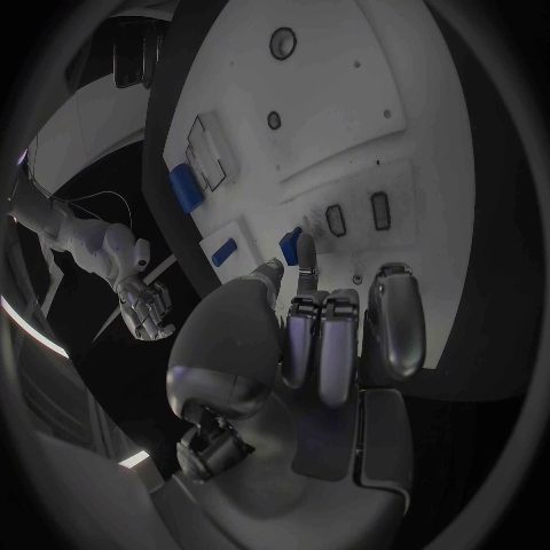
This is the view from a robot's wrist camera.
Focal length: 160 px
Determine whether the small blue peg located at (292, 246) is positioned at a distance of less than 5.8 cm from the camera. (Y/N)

N

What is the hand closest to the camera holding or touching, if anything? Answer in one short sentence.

One of its fingertips appears to be at or touching a small blue block.

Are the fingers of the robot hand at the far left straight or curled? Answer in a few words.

Partly curled

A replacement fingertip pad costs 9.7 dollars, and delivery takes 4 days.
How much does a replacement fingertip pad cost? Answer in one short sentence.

A replacement fingertip pad costs 9.7 dollars.

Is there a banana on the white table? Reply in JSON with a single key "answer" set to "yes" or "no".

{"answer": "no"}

